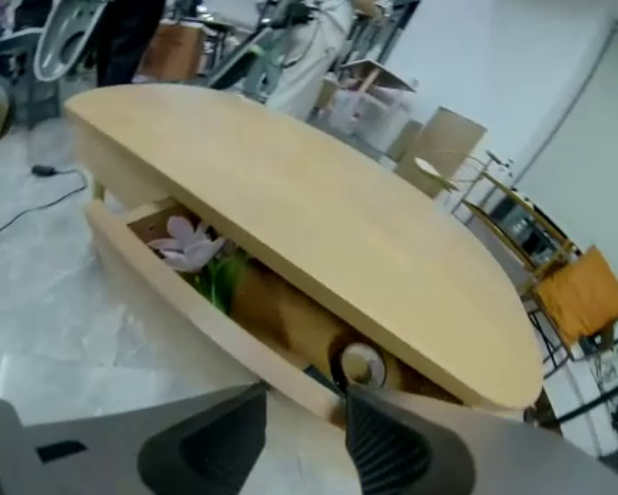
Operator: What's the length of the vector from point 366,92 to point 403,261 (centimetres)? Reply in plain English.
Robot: Between point 366,92 and point 403,261, the distance is 249.4 centimetres.
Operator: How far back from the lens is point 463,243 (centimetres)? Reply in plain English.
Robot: From the viewpoint of this photo, point 463,243 is 35.6 centimetres away.
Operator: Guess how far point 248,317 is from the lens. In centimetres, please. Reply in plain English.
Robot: Point 248,317 has a depth from the camera of 19.8 centimetres.
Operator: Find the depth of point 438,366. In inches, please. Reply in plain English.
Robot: In camera coordinates, point 438,366 has a depth of 4.3 inches.
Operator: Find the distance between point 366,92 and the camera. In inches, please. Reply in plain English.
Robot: The distance from the camera to point 366,92 is 79.1 inches.
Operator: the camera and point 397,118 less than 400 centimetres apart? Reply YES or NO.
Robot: YES
